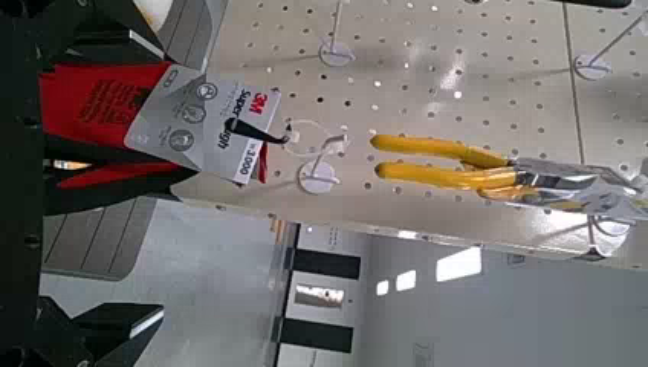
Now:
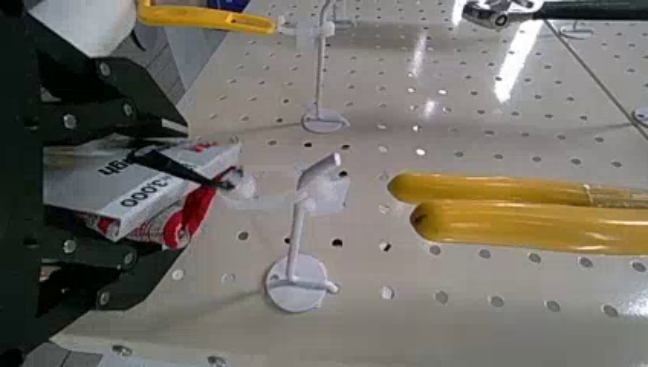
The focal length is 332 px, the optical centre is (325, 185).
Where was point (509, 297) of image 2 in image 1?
[435, 192]
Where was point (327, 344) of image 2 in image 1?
[332, 211]
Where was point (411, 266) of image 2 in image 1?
hidden
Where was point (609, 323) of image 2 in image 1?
[484, 208]
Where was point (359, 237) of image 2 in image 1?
[355, 153]
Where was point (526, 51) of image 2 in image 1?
out of view
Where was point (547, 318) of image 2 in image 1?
[453, 204]
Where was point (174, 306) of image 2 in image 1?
[247, 187]
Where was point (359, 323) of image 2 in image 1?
[350, 201]
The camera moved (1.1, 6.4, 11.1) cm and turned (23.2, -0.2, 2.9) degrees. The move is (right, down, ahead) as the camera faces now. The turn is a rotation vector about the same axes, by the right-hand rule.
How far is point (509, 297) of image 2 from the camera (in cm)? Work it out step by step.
Match in image 1: (435, 192)
Lens distortion: small
Corrected for the turn = (435, 192) rotated by (-23.2, 0.2, -2.9) degrees = (451, 329)
Disparity in x = 451 - 509 = -58 px
Pixels from centre = 451 - 325 = 126 px
Depth = (focal length * move right - pixels from centre * move ahead) / disparity = (332 * 1.1 - 126 * 11.1) / (-58) = (365.2 - 1398.6) / (-58) = -1033.4 / (-58) = 17.8 cm
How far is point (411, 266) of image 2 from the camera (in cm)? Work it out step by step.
Match in image 1: hidden, so can't triangulate
Depth ~ 18.9 cm
